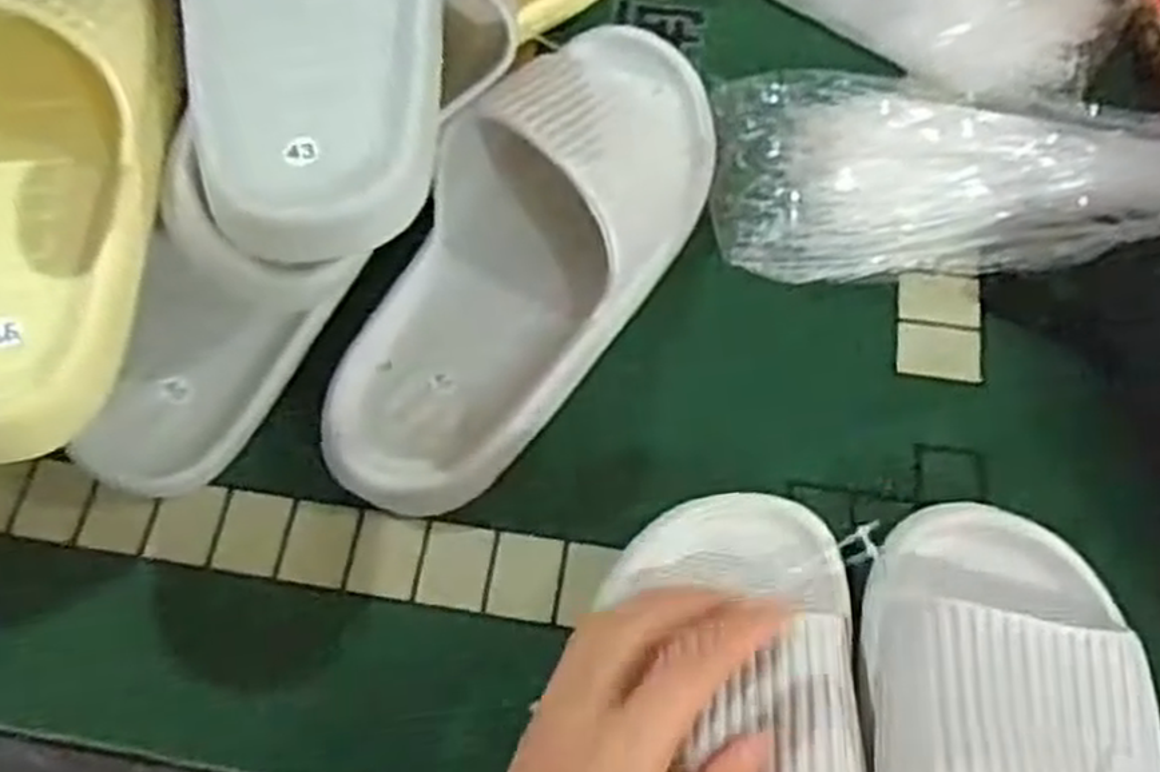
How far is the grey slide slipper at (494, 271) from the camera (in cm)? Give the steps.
Edge pixels: (665, 41), (359, 500)
True span across the view ≈ 26.0 cm
Apparent span = sqrt((665 - 359)^2 + (500 - 41)^2) = 552 px
Focal length ≈ 1010 px
Distance from the camera = focal length * true span / apparent span = 1010 * 26.0 / 552 = 47.6 cm
